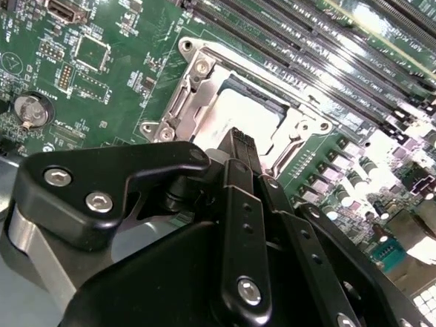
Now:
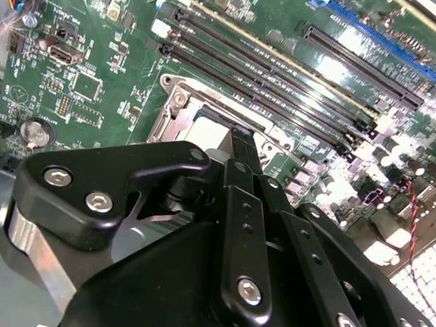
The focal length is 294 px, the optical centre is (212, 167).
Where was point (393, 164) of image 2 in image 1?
out of view
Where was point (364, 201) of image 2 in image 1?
[411, 190]
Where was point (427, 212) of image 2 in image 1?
out of view
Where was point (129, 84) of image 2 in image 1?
[142, 50]
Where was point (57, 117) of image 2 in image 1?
[57, 91]
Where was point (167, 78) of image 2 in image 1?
[187, 42]
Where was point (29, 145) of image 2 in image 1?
[25, 124]
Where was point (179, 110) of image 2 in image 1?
[201, 81]
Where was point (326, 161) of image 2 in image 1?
[368, 143]
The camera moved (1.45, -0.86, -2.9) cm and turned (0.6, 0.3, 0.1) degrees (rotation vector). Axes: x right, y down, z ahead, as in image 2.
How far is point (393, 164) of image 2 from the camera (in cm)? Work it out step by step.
Same point in image 1: out of view, so can't triangulate
Depth ≈ 21.5 cm
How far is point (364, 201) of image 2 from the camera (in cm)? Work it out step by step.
Same point in image 1: (411, 190)
Lens distortion: small
Corrected for the turn = (411, 190) rotated by (-0.6, -0.3, -0.1) degrees = (409, 193)
Disparity in x = 409 - 364 = 45 px
Pixels from centre = 409 - 212 = 197 px
Depth = (focal length * move right - pixels from centre * move ahead) / disparity = (294 * 1.45 - 197 * (-2.9)) / 45 = (426.3 - (-571.3)) / 45 = 997.6 / 45 = 22.2 cm
